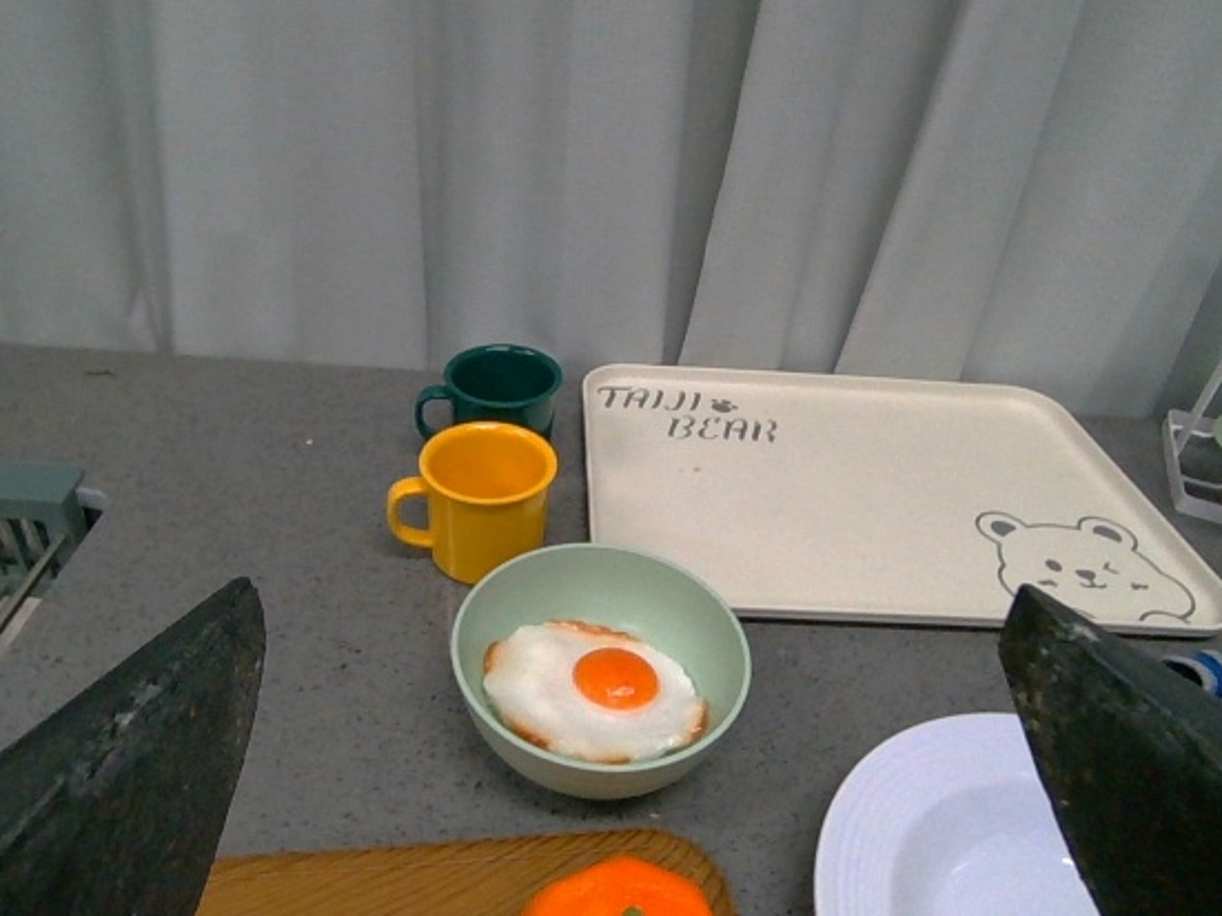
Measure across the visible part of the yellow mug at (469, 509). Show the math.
Physical size ≈ 9.1 cm
Endpoints: (434, 557), (529, 431)
Size in the image = sqrt((529 - 434)^2 + (557 - 431)^2) = 158 px
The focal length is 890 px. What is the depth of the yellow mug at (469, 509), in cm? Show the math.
Distance = focal length * physical size / size in the image = 890 * 9.1 / 158 = 51.3 cm
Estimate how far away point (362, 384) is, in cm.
70.5
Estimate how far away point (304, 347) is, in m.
0.721
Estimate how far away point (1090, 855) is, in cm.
8.5
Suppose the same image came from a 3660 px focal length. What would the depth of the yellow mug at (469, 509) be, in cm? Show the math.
Distance = focal length * physical size / size in the image = 3660 * 9.1 / 158 = 210.8 cm
